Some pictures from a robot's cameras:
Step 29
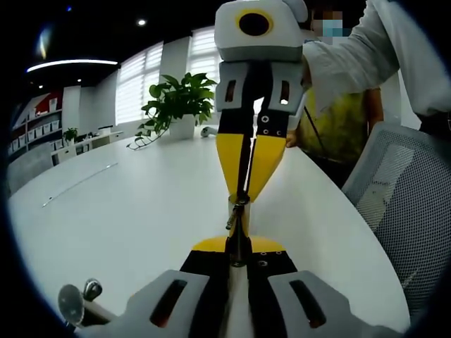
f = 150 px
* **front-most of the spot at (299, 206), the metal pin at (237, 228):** the metal pin at (237, 228)
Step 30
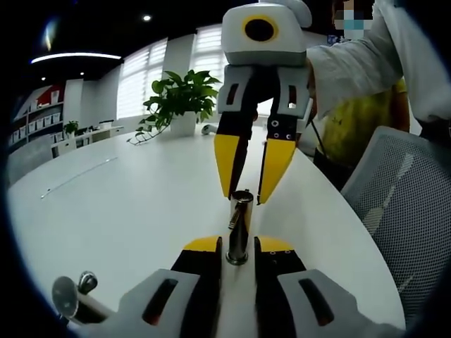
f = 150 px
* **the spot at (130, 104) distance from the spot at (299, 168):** 387.8 centimetres
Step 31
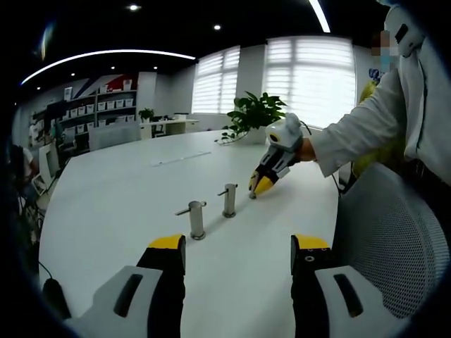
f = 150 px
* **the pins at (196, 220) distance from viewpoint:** 20.8 centimetres
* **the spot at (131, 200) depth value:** 28.0 centimetres
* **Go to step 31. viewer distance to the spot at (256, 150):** 82.9 centimetres
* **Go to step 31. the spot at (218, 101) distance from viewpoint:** 336.6 centimetres
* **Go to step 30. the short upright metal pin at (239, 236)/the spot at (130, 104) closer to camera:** the short upright metal pin at (239, 236)
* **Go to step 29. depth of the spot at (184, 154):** 43.4 centimetres
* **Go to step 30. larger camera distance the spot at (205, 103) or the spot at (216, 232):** the spot at (205, 103)
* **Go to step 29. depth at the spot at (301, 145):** 61.2 centimetres
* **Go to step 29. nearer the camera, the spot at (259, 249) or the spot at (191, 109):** the spot at (259, 249)
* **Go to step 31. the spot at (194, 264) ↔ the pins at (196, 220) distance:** 6.6 centimetres
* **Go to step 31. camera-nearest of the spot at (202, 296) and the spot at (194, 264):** the spot at (202, 296)
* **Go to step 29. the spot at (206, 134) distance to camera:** 79.1 centimetres
